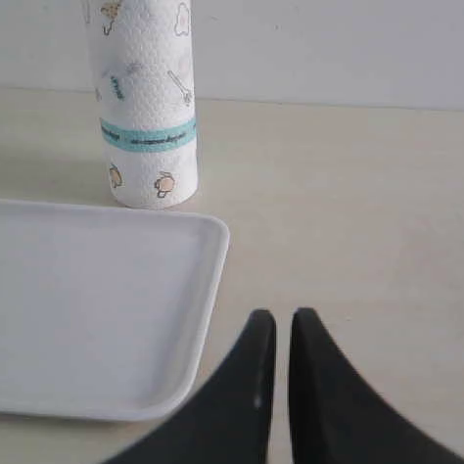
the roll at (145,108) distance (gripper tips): 32 centimetres
